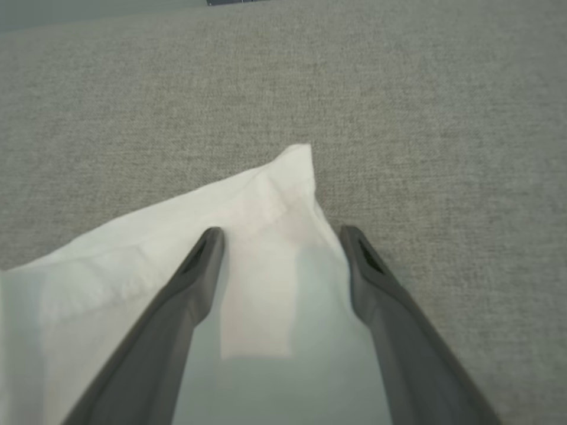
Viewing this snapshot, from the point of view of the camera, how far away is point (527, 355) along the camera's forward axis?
0.316 feet

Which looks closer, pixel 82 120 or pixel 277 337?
pixel 277 337

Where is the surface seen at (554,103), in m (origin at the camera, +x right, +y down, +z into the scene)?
(0.117, -0.047, 0.126)

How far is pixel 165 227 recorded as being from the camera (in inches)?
4.23

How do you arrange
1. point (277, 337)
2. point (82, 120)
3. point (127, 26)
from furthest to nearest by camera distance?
point (127, 26), point (82, 120), point (277, 337)

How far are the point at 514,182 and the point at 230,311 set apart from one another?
117 millimetres

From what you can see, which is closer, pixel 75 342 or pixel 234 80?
pixel 75 342

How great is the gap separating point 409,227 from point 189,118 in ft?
0.327

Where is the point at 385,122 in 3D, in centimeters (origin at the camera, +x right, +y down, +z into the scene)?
(4.2, -3.7, 12.2)

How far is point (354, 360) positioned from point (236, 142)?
91mm

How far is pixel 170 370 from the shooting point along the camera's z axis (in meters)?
0.066

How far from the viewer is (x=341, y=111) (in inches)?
4.90

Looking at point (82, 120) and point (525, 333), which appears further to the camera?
point (82, 120)

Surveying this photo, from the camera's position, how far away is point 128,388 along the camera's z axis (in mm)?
56

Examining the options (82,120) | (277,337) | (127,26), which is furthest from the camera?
(127,26)

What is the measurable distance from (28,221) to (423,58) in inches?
7.25

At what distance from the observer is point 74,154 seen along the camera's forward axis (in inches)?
4.67

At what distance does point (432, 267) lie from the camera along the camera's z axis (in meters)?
0.104

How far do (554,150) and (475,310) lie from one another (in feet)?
0.246

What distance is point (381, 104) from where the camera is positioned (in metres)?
0.126

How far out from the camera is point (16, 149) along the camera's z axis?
0.121 m

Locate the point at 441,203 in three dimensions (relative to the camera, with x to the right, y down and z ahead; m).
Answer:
(0.059, -0.003, 0.111)

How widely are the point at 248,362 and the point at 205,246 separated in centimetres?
4.1
